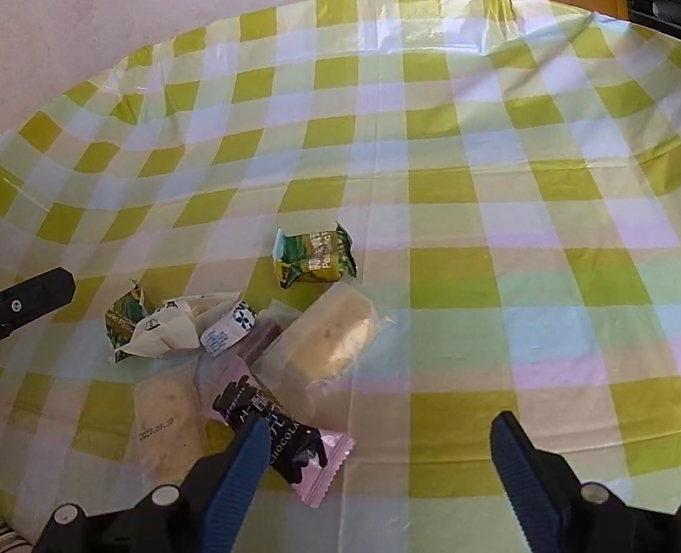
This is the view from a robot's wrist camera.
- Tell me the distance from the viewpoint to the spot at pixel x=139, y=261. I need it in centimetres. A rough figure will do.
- Approximately 33 cm.
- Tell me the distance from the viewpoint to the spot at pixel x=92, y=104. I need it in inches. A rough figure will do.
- Approximately 18 in.
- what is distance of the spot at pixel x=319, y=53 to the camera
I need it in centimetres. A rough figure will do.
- Approximately 46 cm.
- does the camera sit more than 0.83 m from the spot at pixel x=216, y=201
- No.
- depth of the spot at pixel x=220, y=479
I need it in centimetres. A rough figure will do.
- Approximately 8 cm.
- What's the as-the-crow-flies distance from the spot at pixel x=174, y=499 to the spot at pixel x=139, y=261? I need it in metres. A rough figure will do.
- Approximately 0.31 m.
